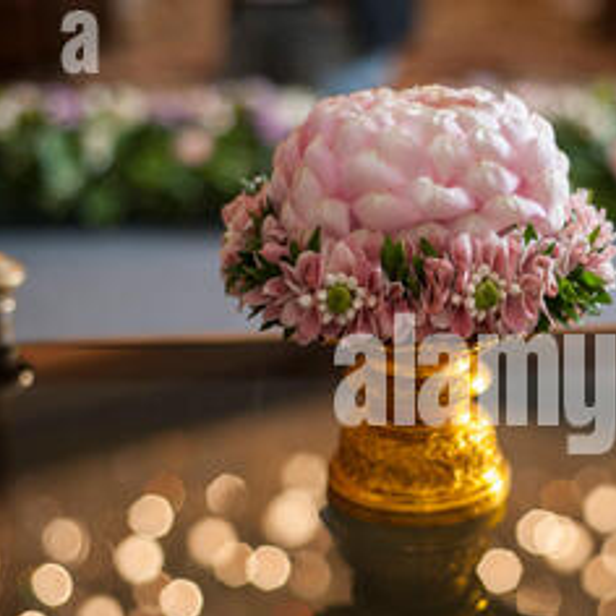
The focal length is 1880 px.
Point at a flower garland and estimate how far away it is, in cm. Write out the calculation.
Pixel: (416, 277)
Edge pixels: (223, 272), (614, 277)
Size in the image = √((614 − 223)² + (277 − 272)²) = 391 px
Physical size ≈ 16.8 cm
Distance = focal length × physical size ÷ size in the image = 1880 × 16.8 ÷ 391 = 80.8 cm
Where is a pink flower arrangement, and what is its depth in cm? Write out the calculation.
Pixel: (416, 223)
Edge pixels: (228, 223), (609, 223)
Size in the image = 609 − 228 = 381 px
Physical size ≈ 16.4 cm
Distance = focal length × physical size ÷ size in the image = 1880 × 16.4 ÷ 381 = 80.9 cm
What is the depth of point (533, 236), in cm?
81.0
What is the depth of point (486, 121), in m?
0.815
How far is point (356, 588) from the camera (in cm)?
87.5
